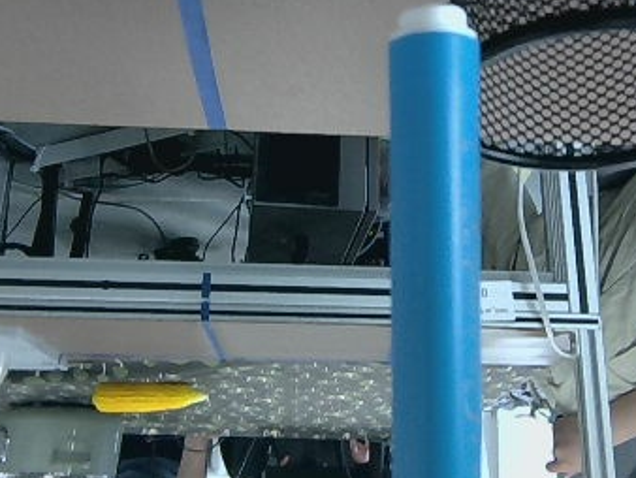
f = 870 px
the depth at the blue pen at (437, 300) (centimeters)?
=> 13.7 centimeters
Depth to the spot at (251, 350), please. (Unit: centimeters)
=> 123.8 centimeters
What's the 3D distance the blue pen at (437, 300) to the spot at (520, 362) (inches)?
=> 47.7 inches
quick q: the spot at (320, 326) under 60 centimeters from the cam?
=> no
